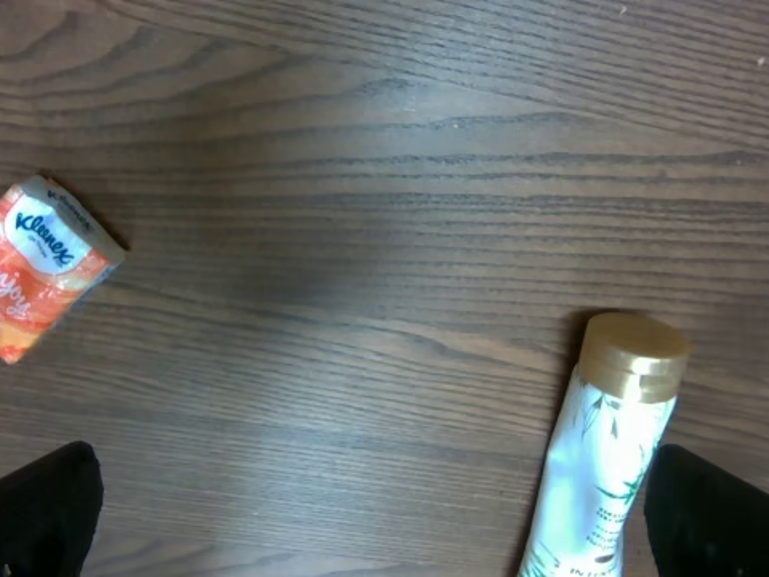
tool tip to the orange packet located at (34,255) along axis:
14 centimetres
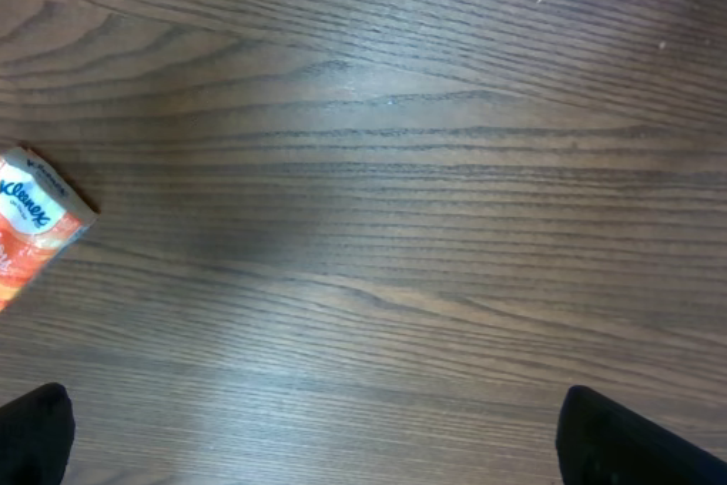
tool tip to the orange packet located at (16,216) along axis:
14 centimetres
